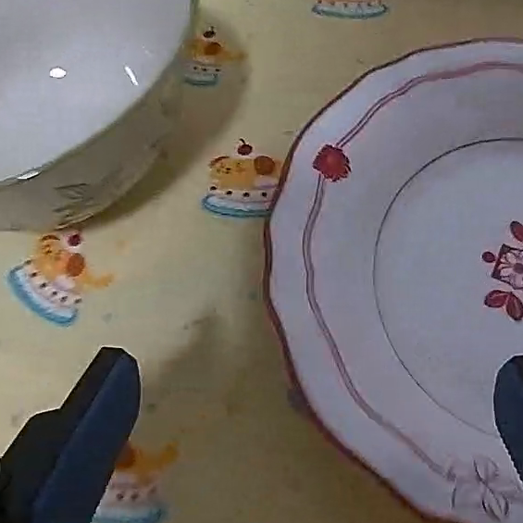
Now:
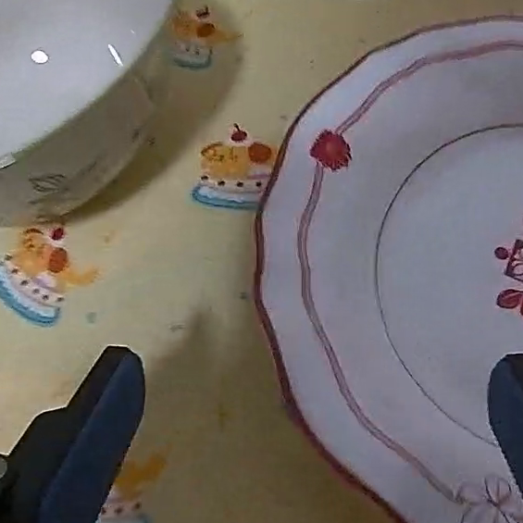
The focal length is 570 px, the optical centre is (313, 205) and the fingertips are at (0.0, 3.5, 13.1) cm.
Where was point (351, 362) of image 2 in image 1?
[352, 356]
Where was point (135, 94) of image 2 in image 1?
[153, 112]
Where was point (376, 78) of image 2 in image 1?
[373, 96]
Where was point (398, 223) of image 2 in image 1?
[394, 230]
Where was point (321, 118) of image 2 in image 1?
[323, 134]
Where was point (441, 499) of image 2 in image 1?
[434, 477]
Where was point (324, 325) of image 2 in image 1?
[327, 323]
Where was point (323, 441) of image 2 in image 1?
[329, 426]
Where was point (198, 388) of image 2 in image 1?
[207, 383]
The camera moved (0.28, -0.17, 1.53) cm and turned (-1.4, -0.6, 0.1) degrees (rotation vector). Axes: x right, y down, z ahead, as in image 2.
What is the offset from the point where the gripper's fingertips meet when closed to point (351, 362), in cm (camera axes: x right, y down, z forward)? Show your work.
In image 1: (352, 356)
Lens distortion: small
Corrected for the turn = (352, 356) rotated by (1.4, 0.6, -0.1) degrees = (358, 341)
Disparity in y = 341 − 362 = -21 px
Pixels from centre = 341 − 205 = 136 px
Depth = (focal length × move down − pixels from centre × move ahead) ÷ disparity = (570 × (-0.17) − 136 × 1.53) ÷ (-21) = (-96.9 − 208.08) ÷ (-21) = -304.98 ÷ (-21) = 14.5 cm
Right of the camera = (x − centre x) × depth ÷ focal length = (351 − 313) × 14.5 ÷ 570 = 1.0 cm
Down from the camera = (y − centre y) × depth ÷ focal length = (362 − 205) × 14.5 ÷ 570 = 4.0 cm
Offset = (right, down, depth) − fingertips = (1.0, 4.0, 14.5) − (0.0, 3.5, 13.1) = (1.0, 0.5, 1.4) cm
Would the fingertips close on that exact spot? maybe
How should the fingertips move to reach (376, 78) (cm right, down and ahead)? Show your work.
In image 1: (373, 96)
Lens distortion: small
Corrected for the turn = (373, 96) rotated by (1.4, 0.6, -0.1) degrees = (379, 81)
Disparity in x = 379 − 376 = 3 px, too small to triangulate
Estimated depth ≈ 17.7 cm
Right of the camera = (x − centre x) × depth ÷ focal length = (376 − 313) × 17.7 ÷ 570 = 2.0 cm
Down from the camera = (y − centre y) × depth ÷ focal length = (78 − 205) × 17.7 ÷ 570 = -3.9 cm
Offset = (right, down, depth) − fingertips = (2.0, -3.9, 17.7) − (0.0, 3.5, 13.1) = (2.0, -7.4, 4.6) cm
Would the fingertips close on that exact spot? no
